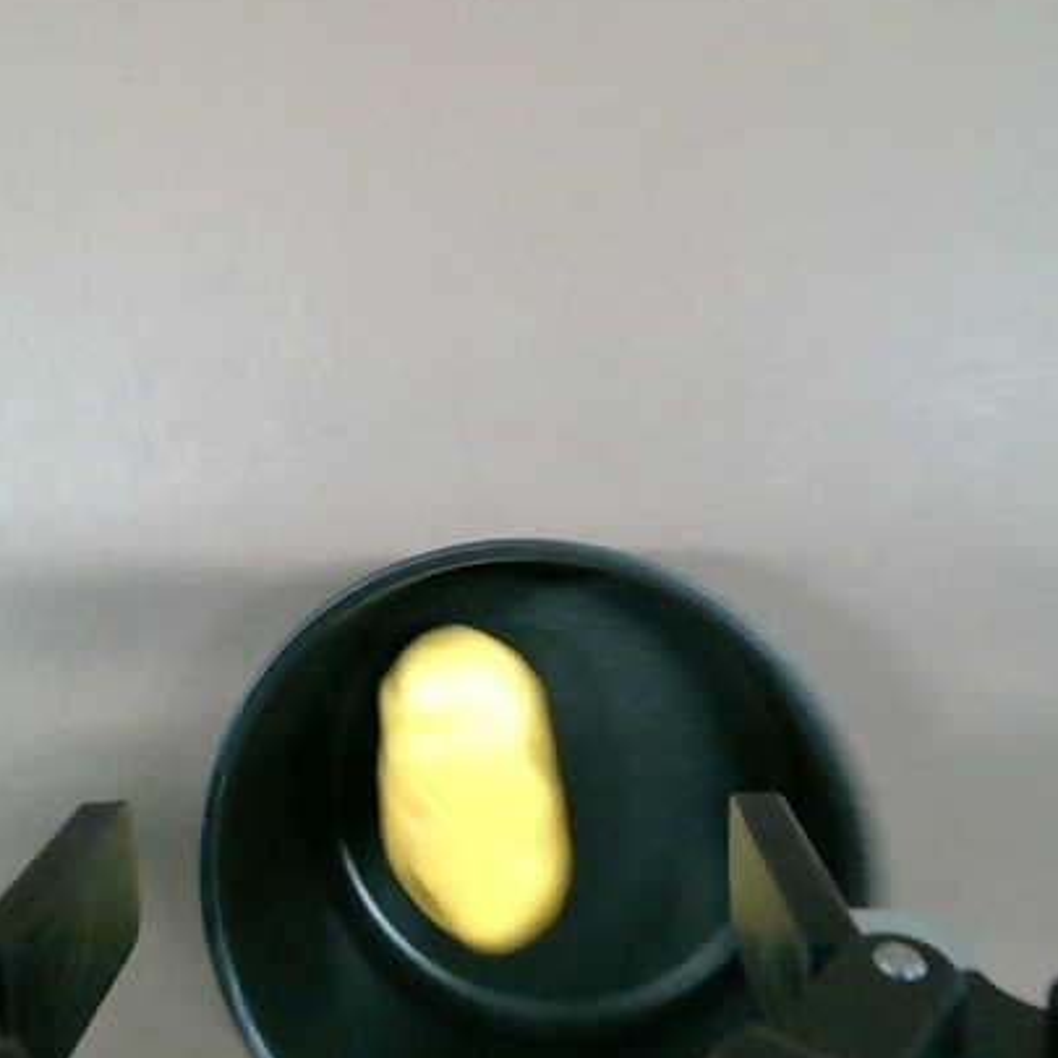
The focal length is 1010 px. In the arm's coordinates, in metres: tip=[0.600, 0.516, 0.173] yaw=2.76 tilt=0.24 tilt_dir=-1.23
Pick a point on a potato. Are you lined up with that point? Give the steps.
Potato: pixel (474, 787)
Spot straight below the gripper: (545, 662)
Gap right in the image ≈ -0.016 m
Gap up in the image ≈ -0.029 m
Image right, in the arm's axes = (cos(yaw), sin(yaw)) = (cos(2.76), sin(2.76)) = (-0.928, 0.372)
Image up, in the arm's axes = (-sin(yaw), cos(yaw)) = (-0.372, -0.928)
Move = gap right × image right + gap up × image up = -0.016 × (-0.928, 0.372) + (-0.029) × (-0.372, -0.928) = (0.026, 0.021) m
Goal = tip + move = (0.600, 0.516) + (0.026, 0.021) = (0.626, 0.537) m
Distance to move = √(0.026² + 0.021²) = 0.033 m
Lined up (within 0.02 m)? 0.033 ≥ 0.02, so no
